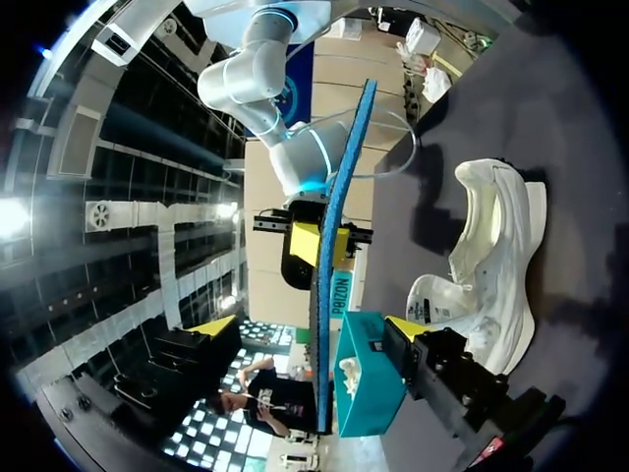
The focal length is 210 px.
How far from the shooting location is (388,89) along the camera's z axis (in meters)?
1.919

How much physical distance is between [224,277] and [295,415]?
658.3 cm

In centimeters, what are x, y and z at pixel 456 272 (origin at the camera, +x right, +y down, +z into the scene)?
(16.2, 3.6, 19.2)

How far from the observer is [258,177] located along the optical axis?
2123 millimetres

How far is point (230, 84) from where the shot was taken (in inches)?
11.87

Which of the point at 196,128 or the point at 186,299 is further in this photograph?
the point at 186,299

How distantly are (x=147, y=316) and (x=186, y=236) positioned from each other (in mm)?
2535

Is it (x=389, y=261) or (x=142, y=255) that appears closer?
(x=389, y=261)

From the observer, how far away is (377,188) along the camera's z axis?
91.4 cm

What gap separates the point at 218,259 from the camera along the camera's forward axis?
644.9cm

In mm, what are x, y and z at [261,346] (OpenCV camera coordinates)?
(-1743, 3628, 6349)

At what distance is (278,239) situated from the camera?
91.59 inches

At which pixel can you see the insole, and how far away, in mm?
[329, 266], 103 mm

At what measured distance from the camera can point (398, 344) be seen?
0.272ft

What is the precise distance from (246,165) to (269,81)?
6.393ft

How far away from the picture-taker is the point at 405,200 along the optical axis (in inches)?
23.47

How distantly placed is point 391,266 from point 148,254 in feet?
17.567

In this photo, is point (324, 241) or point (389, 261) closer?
point (324, 241)
